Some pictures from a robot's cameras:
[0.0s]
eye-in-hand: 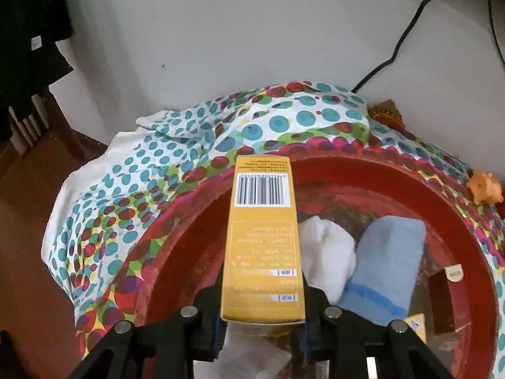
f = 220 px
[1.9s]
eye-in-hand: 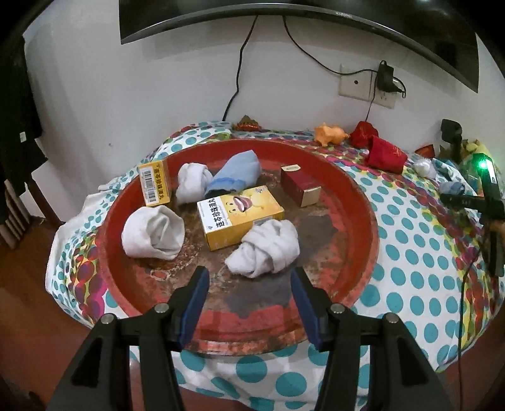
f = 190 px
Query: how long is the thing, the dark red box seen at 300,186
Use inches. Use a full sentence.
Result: The maximum extent of the dark red box seen at 300,186 is roughly 2.8 in.
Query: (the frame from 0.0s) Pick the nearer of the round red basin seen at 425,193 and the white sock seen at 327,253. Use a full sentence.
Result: Of the two, the round red basin seen at 425,193 and the white sock seen at 327,253, the one nearest the camera is the white sock.
